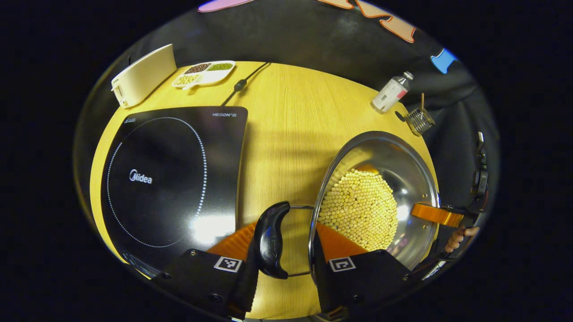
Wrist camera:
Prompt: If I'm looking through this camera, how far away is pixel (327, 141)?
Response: 250 mm

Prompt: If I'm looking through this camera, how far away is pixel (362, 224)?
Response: 162 mm

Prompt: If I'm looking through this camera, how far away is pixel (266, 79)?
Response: 298 mm

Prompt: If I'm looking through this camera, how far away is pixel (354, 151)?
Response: 157 mm

